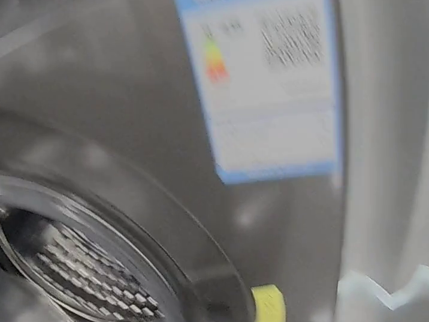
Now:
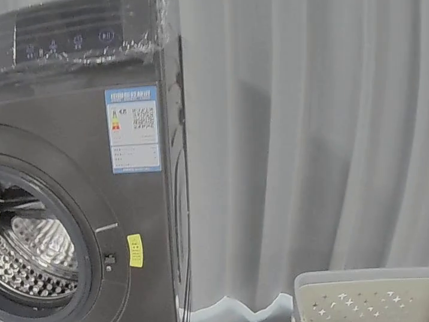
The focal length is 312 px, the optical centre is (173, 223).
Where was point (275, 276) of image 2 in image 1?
[423, 246]
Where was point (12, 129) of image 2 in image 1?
[0, 115]
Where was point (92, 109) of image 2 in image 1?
[151, 35]
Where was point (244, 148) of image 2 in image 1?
[389, 76]
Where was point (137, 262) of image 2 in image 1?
out of view
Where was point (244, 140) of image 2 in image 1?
[388, 63]
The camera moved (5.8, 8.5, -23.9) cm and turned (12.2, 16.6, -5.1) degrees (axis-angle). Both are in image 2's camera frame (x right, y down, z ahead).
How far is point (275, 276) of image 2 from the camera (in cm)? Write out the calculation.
Same point in image 1: (423, 246)
Lens distortion: too large to triangulate
Depth: about 100.1 cm
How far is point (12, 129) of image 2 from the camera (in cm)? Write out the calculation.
Same point in image 1: (0, 115)
Lens distortion: too large to triangulate
Depth: about 41.1 cm
